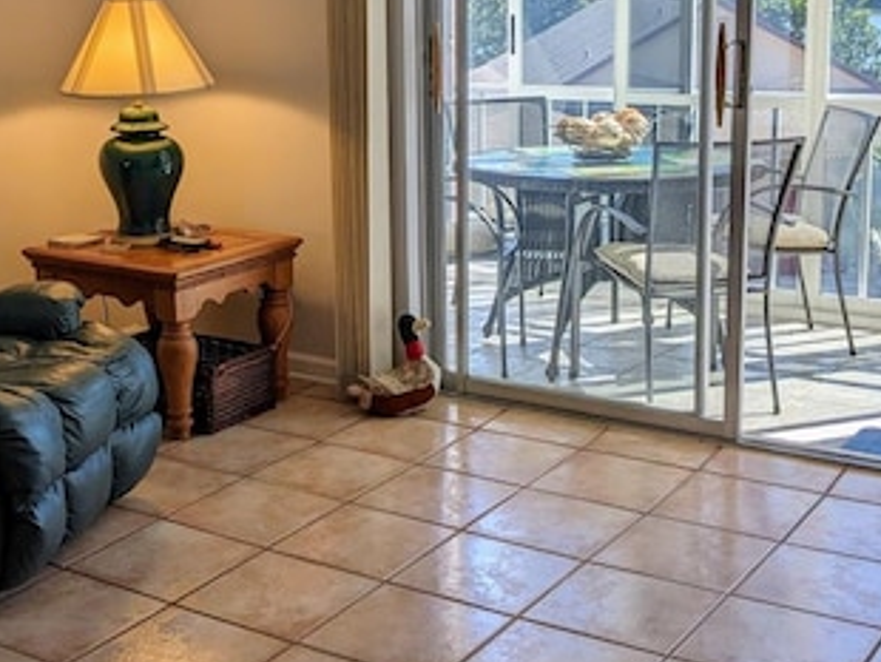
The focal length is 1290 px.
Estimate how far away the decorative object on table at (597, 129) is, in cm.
395.9
